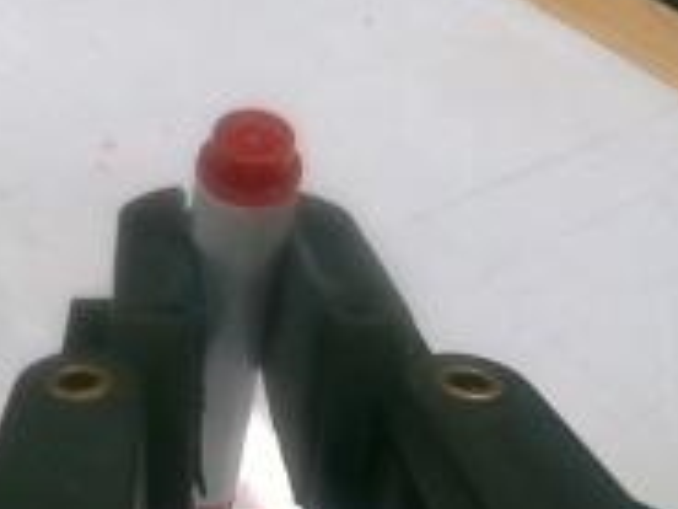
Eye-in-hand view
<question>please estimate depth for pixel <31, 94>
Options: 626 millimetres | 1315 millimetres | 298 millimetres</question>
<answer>298 millimetres</answer>
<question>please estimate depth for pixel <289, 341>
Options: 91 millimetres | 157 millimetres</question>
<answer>91 millimetres</answer>
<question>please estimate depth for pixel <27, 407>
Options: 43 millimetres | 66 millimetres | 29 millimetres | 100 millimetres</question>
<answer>66 millimetres</answer>
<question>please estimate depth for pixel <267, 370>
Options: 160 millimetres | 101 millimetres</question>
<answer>101 millimetres</answer>
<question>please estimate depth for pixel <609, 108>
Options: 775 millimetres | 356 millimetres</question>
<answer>356 millimetres</answer>
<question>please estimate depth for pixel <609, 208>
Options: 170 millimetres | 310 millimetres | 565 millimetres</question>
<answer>310 millimetres</answer>
